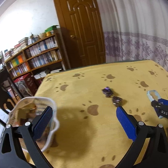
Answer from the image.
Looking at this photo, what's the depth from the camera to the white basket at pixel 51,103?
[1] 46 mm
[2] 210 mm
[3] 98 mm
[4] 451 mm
2
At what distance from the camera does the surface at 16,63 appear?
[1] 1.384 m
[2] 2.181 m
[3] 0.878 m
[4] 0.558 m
1
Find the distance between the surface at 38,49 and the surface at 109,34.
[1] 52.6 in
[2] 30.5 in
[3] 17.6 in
1
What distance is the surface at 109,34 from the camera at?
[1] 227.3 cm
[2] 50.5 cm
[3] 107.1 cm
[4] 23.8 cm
3
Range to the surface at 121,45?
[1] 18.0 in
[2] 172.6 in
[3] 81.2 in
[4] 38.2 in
4
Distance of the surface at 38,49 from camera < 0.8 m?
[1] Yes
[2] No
2
